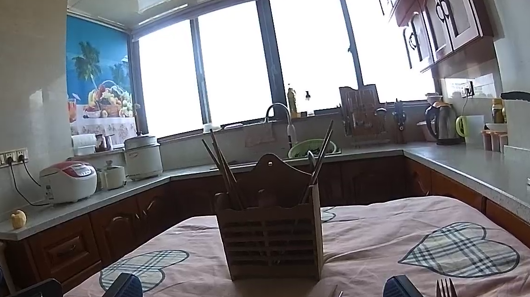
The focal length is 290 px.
Q: In terms of width, is the slatted wooden utensil holder seen at (274,238) larger than 9 cm?
A: yes
Q: Which way sideways should the rice cooker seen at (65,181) move so that it sits halfway across the photo horizontally?
A: right
Q: For the slatted wooden utensil holder seen at (274,238) to end up at the rice cooker, does it shift right or left?
A: left
Q: camera-relative depth of the slatted wooden utensil holder seen at (274,238) versus the rice cooker: closer or farther?
A: closer
Q: is the slatted wooden utensil holder seen at (274,238) down or up from the rice cooker in the photo? one word answer
A: down
